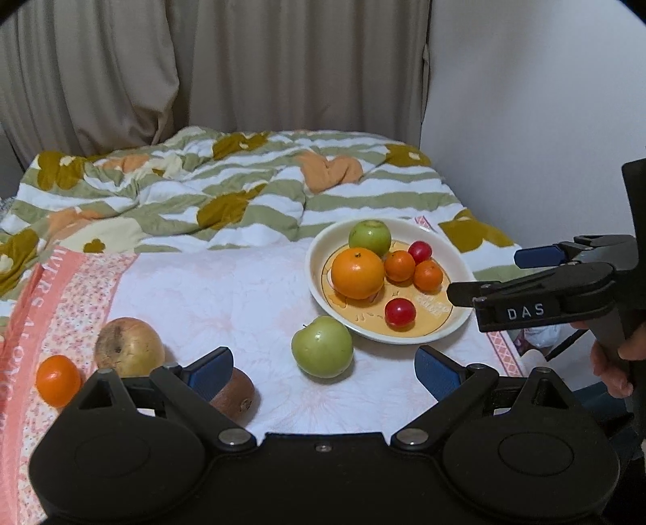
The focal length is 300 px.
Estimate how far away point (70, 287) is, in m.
0.329
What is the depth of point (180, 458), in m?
0.049
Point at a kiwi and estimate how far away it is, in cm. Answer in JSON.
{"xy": [236, 394], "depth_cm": 22.6}
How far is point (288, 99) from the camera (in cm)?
120.1
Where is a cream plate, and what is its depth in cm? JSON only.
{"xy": [456, 323], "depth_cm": 28.4}
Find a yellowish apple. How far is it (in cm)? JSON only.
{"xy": [129, 346], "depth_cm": 22.0}
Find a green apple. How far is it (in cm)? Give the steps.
Location: (370, 236)
Edges: (351, 230), (391, 242)
Span in the image = √((391 - 351)² + (242 - 230)²) = 42 px
Actual span ≈ 5.1 cm
Distance from the camera = focal length · actual span / span in the image = 300 · 5.1 / 42 = 36.4 cm
